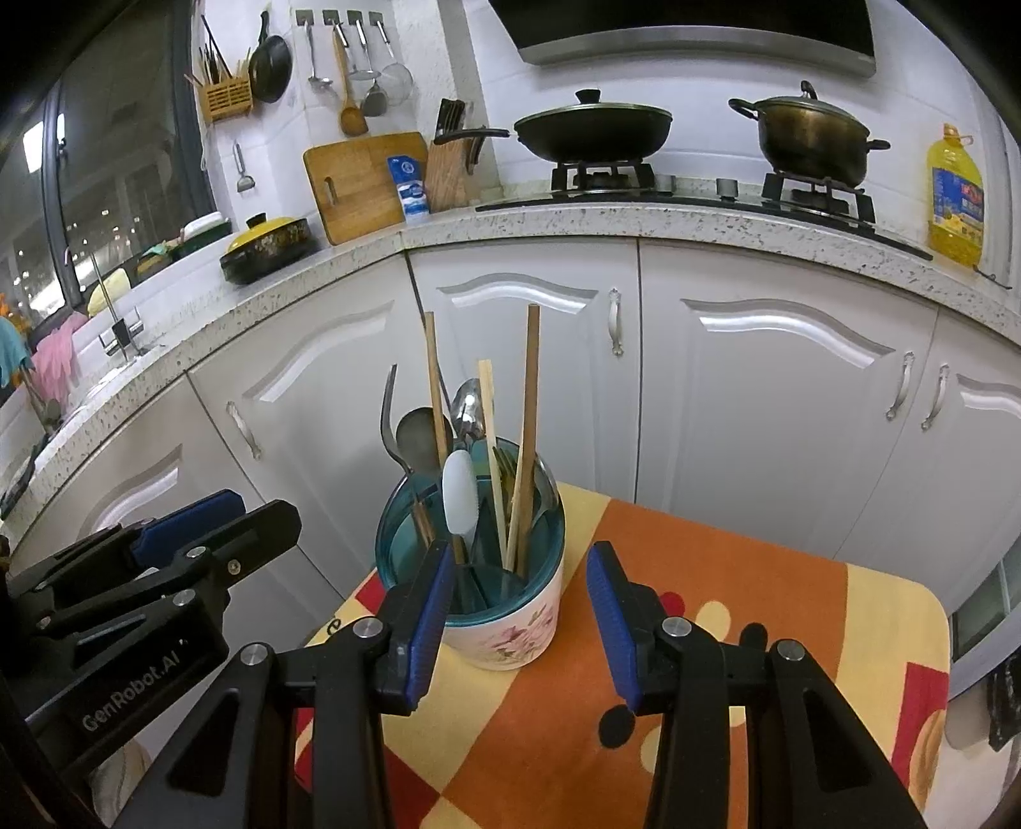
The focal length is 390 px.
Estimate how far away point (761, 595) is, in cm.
27.6
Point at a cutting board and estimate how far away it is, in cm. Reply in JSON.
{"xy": [349, 176], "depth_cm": 74.5}
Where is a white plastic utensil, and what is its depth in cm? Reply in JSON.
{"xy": [459, 484], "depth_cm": 25.3}
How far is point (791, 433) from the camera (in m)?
0.492
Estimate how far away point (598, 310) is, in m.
0.562
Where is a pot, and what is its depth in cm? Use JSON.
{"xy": [593, 131], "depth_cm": 51.3}
